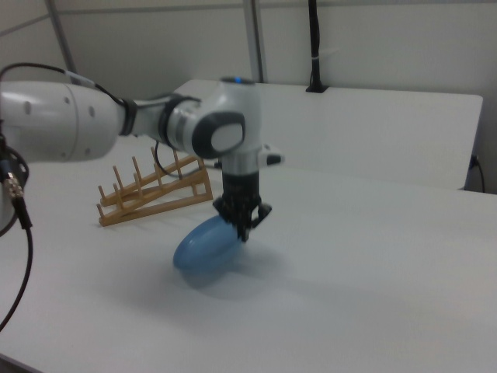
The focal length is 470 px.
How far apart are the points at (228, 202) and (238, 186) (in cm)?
7.1
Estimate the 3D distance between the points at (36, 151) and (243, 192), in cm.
42.3
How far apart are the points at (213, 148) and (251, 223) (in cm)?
23.3
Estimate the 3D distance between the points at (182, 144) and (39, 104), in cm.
27.5
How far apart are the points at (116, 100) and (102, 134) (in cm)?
15.3
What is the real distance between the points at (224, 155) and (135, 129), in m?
0.171
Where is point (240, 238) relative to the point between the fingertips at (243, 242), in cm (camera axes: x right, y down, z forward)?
-0.7, -0.8, -1.4
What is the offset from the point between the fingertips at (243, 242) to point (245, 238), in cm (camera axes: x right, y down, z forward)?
0.5, -1.0, -1.6
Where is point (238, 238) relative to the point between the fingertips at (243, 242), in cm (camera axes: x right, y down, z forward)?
-1.0, -1.0, -1.4
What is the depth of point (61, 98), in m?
0.604
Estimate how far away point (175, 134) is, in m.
0.819
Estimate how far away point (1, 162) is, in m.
0.527
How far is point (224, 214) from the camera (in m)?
0.995
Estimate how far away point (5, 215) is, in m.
0.522
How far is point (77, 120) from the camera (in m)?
0.612
